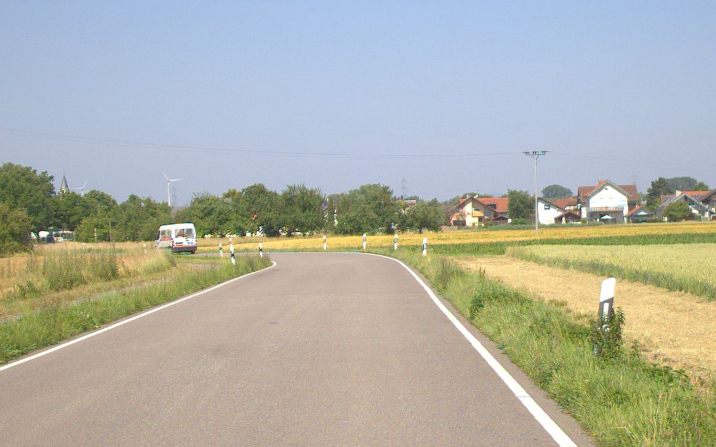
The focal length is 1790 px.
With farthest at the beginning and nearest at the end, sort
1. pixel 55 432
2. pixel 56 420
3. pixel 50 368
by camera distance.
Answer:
1. pixel 50 368
2. pixel 56 420
3. pixel 55 432

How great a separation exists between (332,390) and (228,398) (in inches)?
44.1

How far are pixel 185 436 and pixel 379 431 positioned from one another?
142 cm

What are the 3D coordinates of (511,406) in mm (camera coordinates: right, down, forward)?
(1277, 1516, 14875)

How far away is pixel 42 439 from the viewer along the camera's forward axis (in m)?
13.1

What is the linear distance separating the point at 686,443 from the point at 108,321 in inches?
773

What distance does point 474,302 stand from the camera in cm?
3239

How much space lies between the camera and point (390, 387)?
16.6 metres

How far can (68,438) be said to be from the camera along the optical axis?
42.7 feet

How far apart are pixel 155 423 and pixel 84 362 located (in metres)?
7.42

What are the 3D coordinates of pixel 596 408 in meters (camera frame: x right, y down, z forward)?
(1.85, 1.42, 13.85)

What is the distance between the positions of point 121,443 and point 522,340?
360 inches

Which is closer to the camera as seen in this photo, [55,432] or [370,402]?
[55,432]

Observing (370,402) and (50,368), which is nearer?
(370,402)

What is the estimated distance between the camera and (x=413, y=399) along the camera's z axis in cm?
1543

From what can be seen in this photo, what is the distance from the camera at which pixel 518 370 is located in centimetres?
1852

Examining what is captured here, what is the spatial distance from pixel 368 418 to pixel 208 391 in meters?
2.73

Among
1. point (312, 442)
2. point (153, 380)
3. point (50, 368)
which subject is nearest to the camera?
point (312, 442)

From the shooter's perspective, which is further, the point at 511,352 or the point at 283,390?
the point at 511,352

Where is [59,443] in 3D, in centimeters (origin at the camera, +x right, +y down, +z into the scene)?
(-215, 157, 1293)

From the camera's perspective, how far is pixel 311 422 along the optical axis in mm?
13599

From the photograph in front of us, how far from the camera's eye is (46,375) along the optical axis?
1926 cm

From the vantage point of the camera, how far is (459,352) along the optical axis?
20710 millimetres
